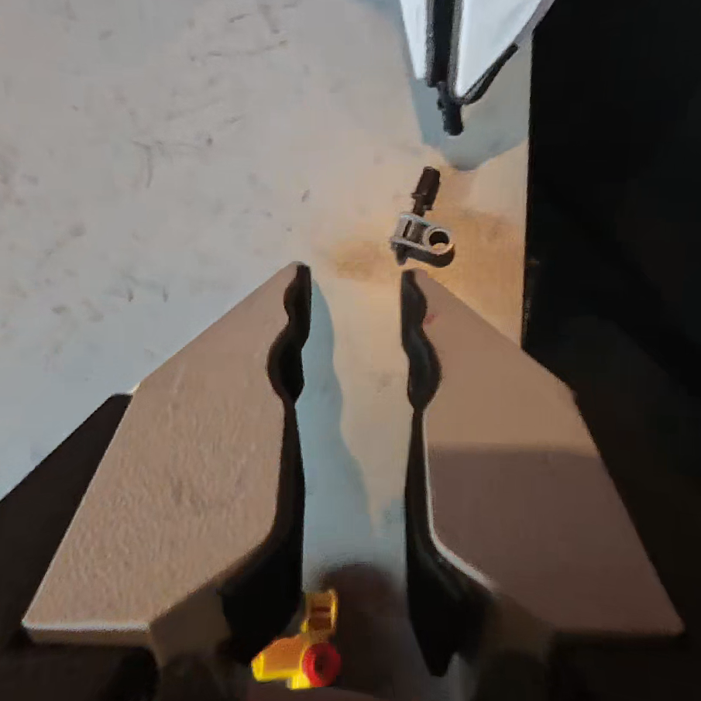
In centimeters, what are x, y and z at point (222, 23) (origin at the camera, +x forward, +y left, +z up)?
(16.8, 3.4, 8.9)

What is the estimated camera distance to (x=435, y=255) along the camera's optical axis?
14.8 cm

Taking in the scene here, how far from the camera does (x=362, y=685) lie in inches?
5.88

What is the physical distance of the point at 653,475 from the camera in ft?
0.27

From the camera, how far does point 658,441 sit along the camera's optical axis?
296 mm

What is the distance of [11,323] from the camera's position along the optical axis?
169 mm

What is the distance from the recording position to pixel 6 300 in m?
0.17

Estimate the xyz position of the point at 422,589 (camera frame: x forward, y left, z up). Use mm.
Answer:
(78, -9, -29)

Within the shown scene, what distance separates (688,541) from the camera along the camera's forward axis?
2.87 inches

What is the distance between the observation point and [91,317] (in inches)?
6.53

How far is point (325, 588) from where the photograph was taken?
0.15m

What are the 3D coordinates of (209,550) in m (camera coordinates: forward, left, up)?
(0.072, 0.016, -0.023)
